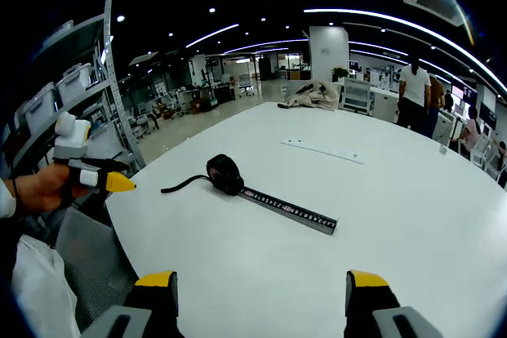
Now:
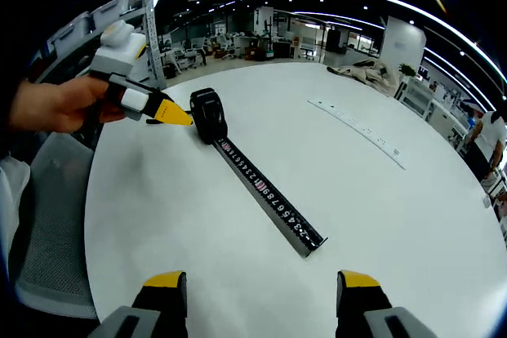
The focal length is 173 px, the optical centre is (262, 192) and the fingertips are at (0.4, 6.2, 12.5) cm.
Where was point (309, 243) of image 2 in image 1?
[331, 225]
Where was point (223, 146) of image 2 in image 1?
[247, 194]
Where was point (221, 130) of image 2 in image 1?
[240, 183]
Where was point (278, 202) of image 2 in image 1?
[303, 213]
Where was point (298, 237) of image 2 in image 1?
[323, 225]
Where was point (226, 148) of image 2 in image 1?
[250, 194]
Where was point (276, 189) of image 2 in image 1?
[298, 206]
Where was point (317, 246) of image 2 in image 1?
[335, 225]
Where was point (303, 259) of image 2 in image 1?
[329, 235]
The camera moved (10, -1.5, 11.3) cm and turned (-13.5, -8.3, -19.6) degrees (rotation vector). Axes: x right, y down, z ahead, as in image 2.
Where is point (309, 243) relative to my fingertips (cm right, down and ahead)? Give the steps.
Match in image 1: (331, 225)
Lens distortion: too large to triangulate
Estimated depth ≈ 17.1 cm
Right of the camera ≈ 4.9 cm
Down from the camera ≈ 5.2 cm
From the fingertips = (right, down, depth) − fingertips = (4.9, 5.2, 17.1) − (0.4, 6.2, 12.5) = (4.5, -1.0, 4.6) cm
Between the fingers? no
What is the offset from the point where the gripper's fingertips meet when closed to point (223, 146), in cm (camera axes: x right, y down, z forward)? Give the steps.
Match in image 1: (247, 194)
Lens distortion: small
Without the rotation = (247, 194) rotated by (13.5, 8.3, 19.6) degrees = (279, 152)
Shift in x = 279 − 223 = 56 px
Pixels from centre = 279 − 262 = 17 px
Depth = (focal length × move right − pixels from centre × move ahead) ÷ shift = (173 × 10 − 17 × 11.3) ÷ 56 = (1730 − 192.1) ÷ 56 = 1537.9 ÷ 56 = 27.5 cm
Right of the camera ≈ -6.5 cm
Down from the camera ≈ -7.7 cm
From the fingertips = (right, down, depth) − fingertips = (-6.5, -7.7, 27.5) − (0.4, 6.2, 12.5) = (-6.9, -13.9, 15.0) cm
Between the fingers? no
